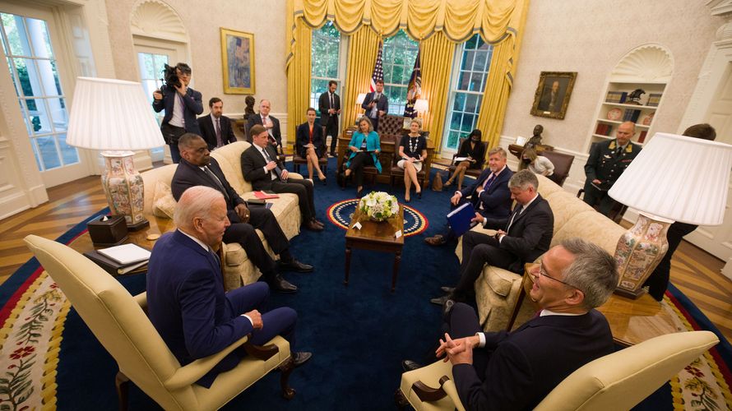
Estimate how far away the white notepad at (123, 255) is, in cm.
187.9
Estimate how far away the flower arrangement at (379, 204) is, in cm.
306.8
